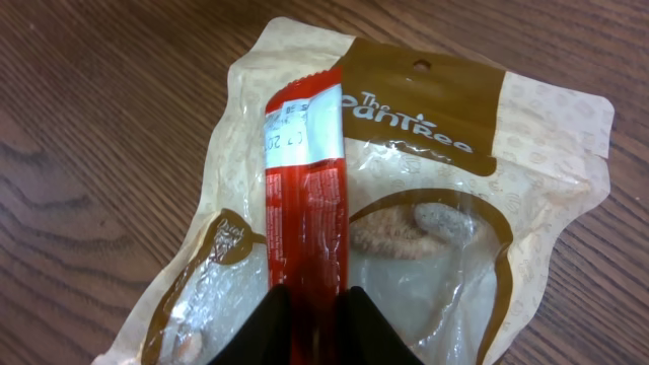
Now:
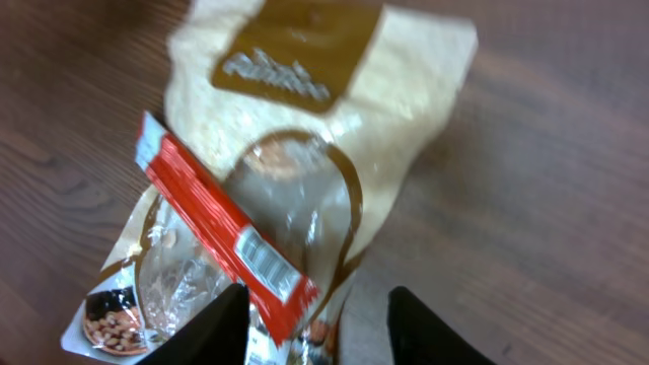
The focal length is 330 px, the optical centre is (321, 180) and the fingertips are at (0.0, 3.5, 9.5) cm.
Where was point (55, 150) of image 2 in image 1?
[51, 142]
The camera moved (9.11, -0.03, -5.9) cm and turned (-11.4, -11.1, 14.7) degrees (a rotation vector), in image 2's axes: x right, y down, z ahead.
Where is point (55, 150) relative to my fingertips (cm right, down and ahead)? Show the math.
Same point in image 1: (51, 142)
Lens distortion: small
Corrected for the turn = (51, 142) rotated by (11.4, 11.1, -14.7) degrees = (131, 139)
Disparity in x = 131 - 55 = 76 px
Pixels from centre = 131 - 321 = -190 px
Depth = (focal length * move right - pixels from centre * move ahead) / disparity = (330 * 9.11 - (-190) * (-5.9)) / 76 = (3006.3 - 1121) / 76 = 1885.3 / 76 = 24.8 cm
Right of the camera ~ -20.3 cm
Down from the camera ~ -2.3 cm
From the fingertips = (right, down, depth) - fingertips = (-20.3, -2.3, 24.8) - (0.0, 3.5, 9.5) = (-20.3, -5.8, 15.3) cm
Between the fingers? no
